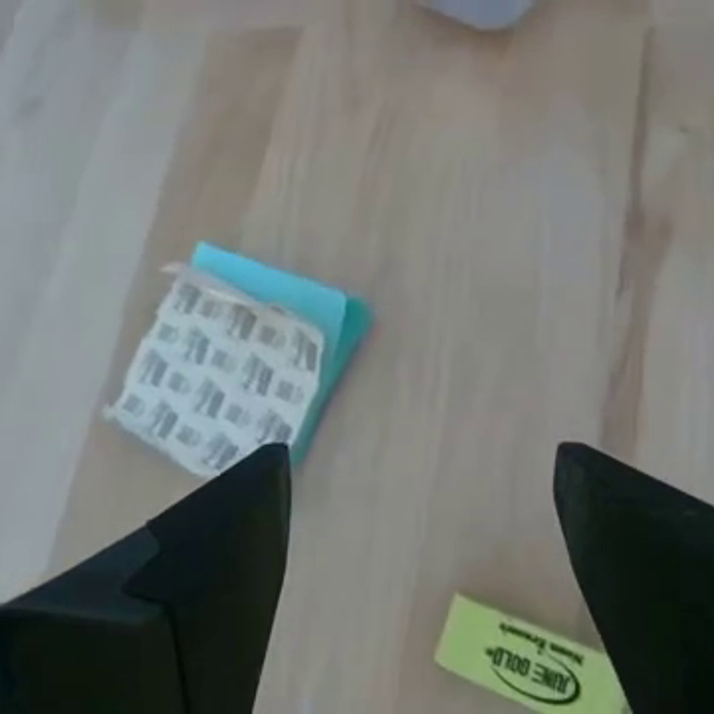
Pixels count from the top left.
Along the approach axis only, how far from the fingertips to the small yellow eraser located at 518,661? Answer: 3.7 cm in the pointing direction.
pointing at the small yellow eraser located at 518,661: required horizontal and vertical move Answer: That's 3.0 cm to the right and 7.8 cm down.
